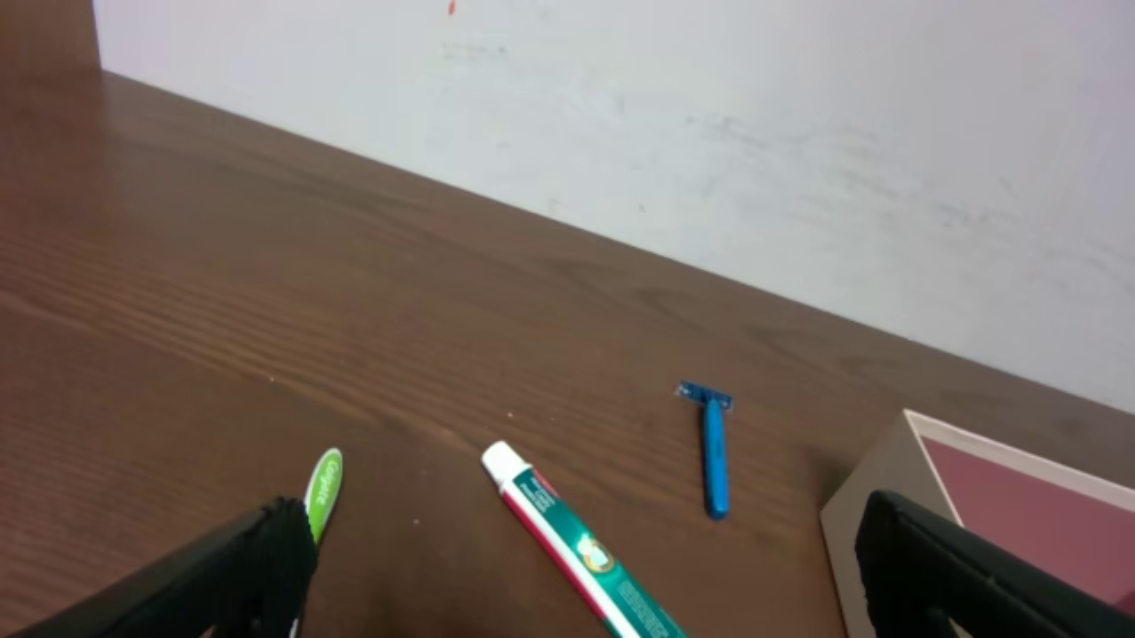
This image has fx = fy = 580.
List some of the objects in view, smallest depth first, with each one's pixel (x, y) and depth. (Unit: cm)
- toothpaste tube: [607, 585], 25.7 cm
- cardboard box: [1075, 527], 32.4 cm
- blue razor: [715, 403], 39.2 cm

